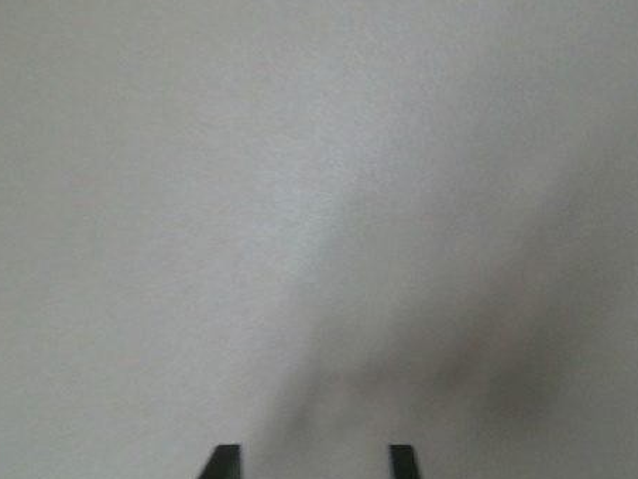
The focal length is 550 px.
true distance pixel (157, 417) to pixel (333, 146): 13 cm
true distance pixel (284, 17) to pixel (357, 353): 14 cm
true distance pixel (472, 249) to pixel (263, 92): 10 cm
